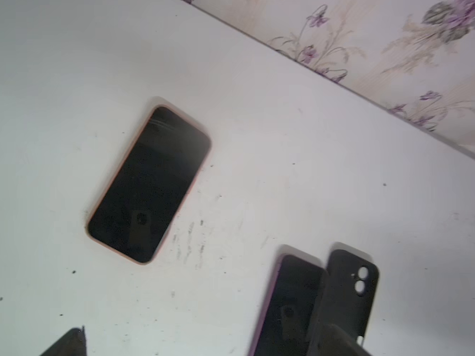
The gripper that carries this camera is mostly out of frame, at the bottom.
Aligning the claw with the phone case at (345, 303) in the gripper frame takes 187 mm right and 161 mm down.
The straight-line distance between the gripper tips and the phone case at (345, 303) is 294 mm.
